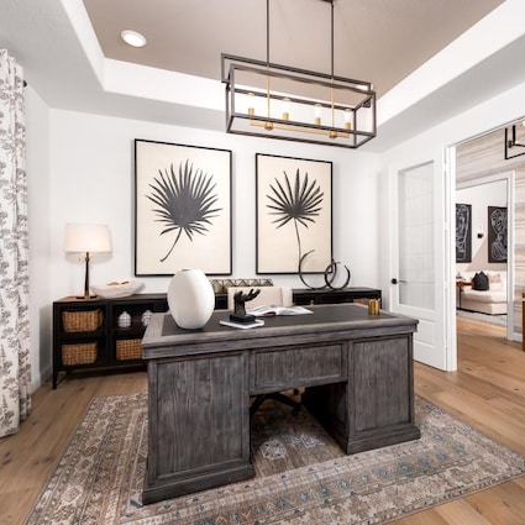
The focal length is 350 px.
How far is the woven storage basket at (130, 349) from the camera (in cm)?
329.1
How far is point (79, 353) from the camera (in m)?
3.127
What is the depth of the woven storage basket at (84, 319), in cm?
310.2
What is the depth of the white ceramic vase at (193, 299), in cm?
176.6
